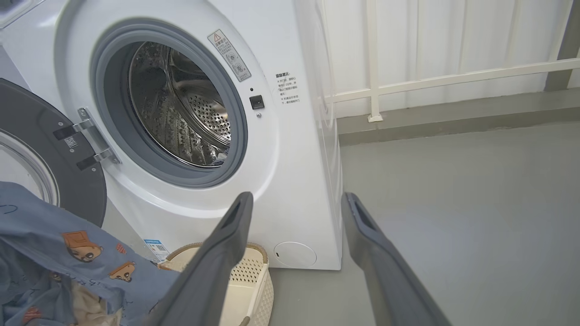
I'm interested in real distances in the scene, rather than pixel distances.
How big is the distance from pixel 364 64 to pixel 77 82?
1.032 metres

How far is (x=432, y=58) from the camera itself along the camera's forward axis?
99.5 cm

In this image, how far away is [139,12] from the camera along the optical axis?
330mm

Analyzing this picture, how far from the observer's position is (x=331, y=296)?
0.497m

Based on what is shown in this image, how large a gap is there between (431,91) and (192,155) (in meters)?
1.144

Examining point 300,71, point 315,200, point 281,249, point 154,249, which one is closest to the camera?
point 300,71

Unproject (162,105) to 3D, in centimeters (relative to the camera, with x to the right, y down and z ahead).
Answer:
(-37.4, -17.0, 63.3)

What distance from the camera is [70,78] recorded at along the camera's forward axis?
41.0 centimetres

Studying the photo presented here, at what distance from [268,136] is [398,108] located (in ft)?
3.318

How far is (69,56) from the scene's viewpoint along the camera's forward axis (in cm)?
38.6

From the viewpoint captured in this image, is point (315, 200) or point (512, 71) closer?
point (315, 200)

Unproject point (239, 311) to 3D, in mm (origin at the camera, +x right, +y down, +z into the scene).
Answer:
(-123, 349, 518)

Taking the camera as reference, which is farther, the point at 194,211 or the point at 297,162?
the point at 194,211

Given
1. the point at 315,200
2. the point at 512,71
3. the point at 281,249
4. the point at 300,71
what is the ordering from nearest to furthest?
the point at 300,71 < the point at 315,200 < the point at 281,249 < the point at 512,71

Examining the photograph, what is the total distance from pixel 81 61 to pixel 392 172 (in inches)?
36.69

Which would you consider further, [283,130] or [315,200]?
[315,200]

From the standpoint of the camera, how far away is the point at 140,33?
343mm

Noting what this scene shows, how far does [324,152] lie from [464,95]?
1.088 meters

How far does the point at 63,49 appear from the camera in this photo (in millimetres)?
374

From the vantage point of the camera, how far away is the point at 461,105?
3.510 ft

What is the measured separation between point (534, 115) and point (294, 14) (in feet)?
3.931

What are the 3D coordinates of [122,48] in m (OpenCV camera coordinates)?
(-0.292, -0.201, 0.367)

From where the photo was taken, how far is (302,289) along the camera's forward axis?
0.528m
